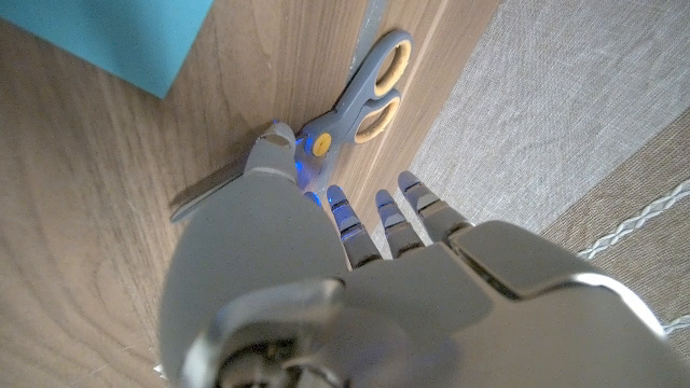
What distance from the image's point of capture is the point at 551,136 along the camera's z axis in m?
0.31

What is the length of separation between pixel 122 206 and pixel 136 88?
0.05 meters

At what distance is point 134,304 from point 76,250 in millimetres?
57

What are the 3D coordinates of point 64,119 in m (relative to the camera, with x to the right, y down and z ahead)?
(-0.088, -0.024, 0.077)

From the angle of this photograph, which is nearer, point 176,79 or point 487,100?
point 176,79

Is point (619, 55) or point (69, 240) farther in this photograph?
point (619, 55)

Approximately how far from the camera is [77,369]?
0.14m

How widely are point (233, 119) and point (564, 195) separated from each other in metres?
0.41

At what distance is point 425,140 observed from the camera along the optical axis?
428 mm

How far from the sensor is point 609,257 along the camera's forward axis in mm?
312

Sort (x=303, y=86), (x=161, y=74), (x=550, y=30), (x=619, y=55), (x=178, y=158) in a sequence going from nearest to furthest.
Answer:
(x=161, y=74) → (x=178, y=158) → (x=303, y=86) → (x=619, y=55) → (x=550, y=30)

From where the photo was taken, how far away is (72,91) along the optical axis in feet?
0.24

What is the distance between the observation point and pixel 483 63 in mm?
339

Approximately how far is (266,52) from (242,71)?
0.049ft

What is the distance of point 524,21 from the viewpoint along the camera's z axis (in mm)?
297

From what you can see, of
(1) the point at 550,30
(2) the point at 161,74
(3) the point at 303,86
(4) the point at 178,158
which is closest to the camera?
(2) the point at 161,74

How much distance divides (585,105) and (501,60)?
4.25 inches

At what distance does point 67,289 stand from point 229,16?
0.431 feet

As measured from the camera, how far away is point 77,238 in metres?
0.10

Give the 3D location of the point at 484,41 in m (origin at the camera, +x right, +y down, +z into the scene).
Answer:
(0.200, -0.201, 0.331)

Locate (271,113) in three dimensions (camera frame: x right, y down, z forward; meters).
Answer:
(-0.039, -0.045, 0.136)

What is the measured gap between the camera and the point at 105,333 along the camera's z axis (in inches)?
5.49
